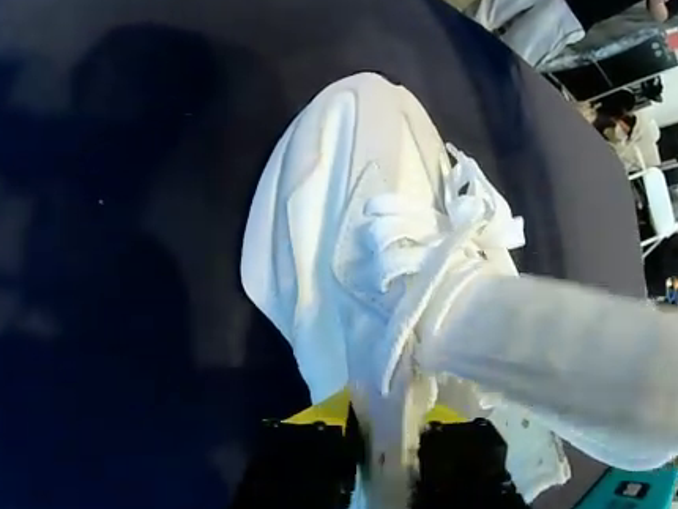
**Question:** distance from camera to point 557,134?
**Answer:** 14.0 inches

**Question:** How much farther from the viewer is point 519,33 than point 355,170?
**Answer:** 31.9 inches

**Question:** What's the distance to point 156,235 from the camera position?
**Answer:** 5.4 inches

